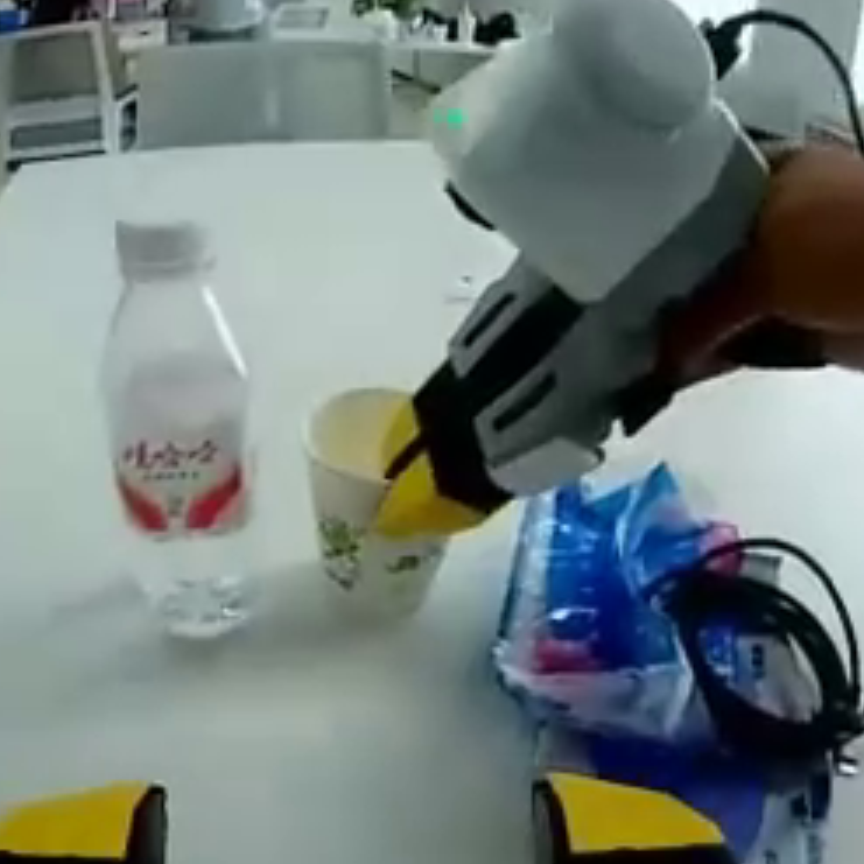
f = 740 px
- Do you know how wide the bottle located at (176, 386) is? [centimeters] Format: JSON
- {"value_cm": 4.7}
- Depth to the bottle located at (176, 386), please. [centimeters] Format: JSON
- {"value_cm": 23.5}
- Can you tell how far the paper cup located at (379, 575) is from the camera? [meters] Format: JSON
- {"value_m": 0.302}
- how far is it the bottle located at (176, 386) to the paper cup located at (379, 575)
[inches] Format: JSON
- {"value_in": 4.7}
